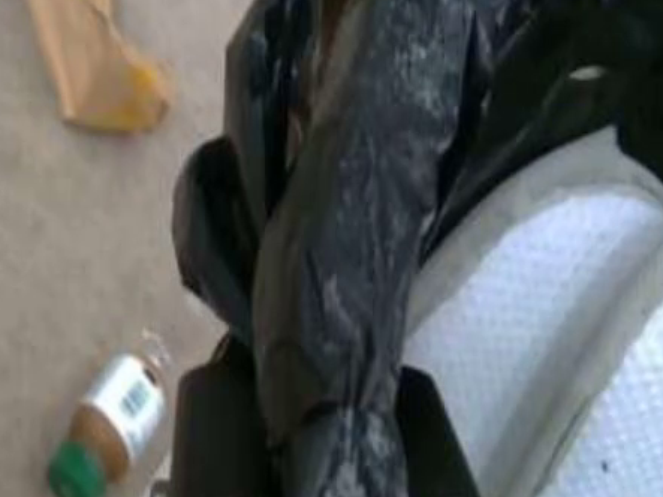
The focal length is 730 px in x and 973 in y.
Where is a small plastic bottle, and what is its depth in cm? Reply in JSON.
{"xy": [121, 407], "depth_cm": 53.2}
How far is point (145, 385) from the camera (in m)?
0.549
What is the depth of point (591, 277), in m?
0.180
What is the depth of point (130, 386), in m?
0.541
